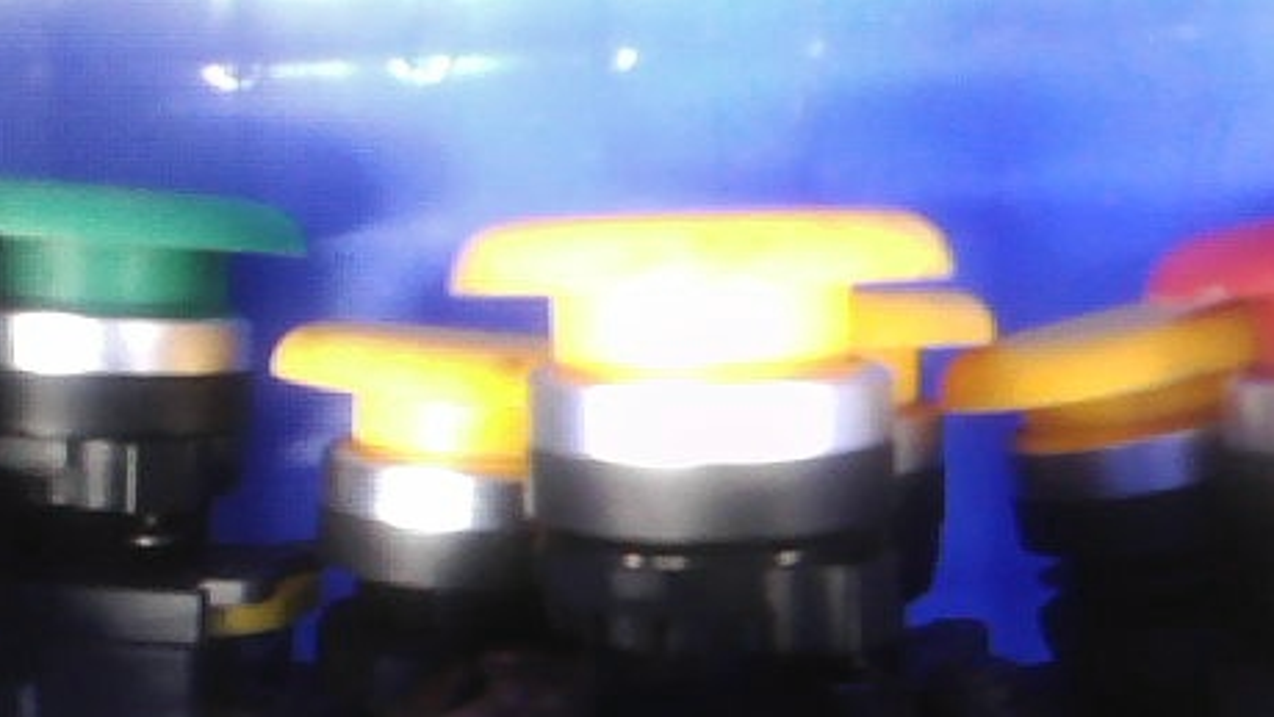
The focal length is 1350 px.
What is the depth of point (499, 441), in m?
0.128
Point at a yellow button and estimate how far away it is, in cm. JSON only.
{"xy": [438, 394], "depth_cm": 12.4}
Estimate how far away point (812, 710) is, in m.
0.108
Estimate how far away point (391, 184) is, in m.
0.160
